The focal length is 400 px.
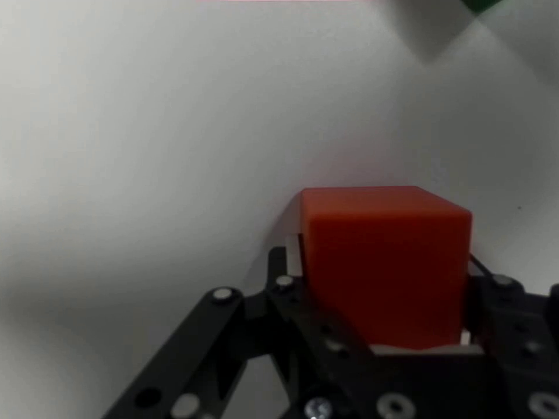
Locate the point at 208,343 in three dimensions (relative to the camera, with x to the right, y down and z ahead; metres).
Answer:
(-0.017, 0.033, 0.098)

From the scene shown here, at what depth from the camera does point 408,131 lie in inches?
6.66

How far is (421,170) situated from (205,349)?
12.1 centimetres

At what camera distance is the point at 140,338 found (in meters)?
0.18

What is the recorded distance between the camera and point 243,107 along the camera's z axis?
0.543 feet

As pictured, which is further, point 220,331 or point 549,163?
point 549,163

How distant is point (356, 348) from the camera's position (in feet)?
0.29

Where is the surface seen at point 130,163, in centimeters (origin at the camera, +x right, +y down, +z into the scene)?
(-6.2, -1.9, 16.7)

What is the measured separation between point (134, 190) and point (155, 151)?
0.061 feet

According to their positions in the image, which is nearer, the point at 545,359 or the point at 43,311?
the point at 545,359

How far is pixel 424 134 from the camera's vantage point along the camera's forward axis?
170 mm

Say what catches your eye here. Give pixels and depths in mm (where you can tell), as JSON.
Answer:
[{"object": "red block", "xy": [384, 268], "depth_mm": 130}, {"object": "green block", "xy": [480, 5]}]

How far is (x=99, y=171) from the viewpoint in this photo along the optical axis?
0.17 metres

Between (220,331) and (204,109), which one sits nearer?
(220,331)

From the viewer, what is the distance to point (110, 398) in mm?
180

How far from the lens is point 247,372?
0.592 ft

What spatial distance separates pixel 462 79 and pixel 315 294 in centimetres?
11.1

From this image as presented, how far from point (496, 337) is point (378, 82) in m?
0.11
